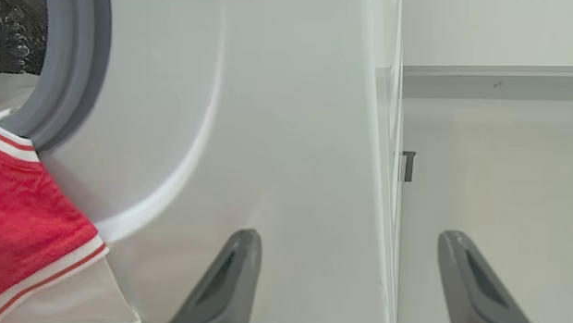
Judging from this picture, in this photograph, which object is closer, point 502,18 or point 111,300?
point 111,300

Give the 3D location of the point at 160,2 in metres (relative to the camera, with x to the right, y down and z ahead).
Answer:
(-0.063, -0.079, 0.250)

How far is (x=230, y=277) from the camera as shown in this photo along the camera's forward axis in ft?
0.30

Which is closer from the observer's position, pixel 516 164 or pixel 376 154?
pixel 376 154

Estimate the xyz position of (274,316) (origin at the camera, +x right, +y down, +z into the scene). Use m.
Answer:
(-0.012, 0.127, 0.367)

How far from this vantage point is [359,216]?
11.23 inches

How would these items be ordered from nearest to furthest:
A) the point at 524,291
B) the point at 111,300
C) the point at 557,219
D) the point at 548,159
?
the point at 111,300 < the point at 524,291 < the point at 557,219 < the point at 548,159

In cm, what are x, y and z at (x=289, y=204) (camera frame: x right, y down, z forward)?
(0.2, 2.7, 29.0)

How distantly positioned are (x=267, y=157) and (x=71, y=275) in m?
0.19

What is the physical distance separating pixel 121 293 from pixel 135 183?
10.3 centimetres

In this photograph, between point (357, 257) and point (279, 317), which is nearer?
point (357, 257)

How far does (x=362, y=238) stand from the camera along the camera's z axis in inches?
11.69

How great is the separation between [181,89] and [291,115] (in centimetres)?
6.8

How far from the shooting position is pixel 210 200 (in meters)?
0.30

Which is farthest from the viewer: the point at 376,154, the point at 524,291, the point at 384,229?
the point at 524,291

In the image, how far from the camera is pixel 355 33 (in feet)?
0.72

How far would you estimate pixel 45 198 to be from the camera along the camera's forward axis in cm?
32.9

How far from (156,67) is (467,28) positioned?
0.65m

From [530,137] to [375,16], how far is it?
0.65 meters

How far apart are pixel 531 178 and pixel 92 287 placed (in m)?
0.63

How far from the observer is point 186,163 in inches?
11.50

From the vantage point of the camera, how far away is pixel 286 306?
356 mm

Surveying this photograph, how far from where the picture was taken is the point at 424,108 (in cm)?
89.2
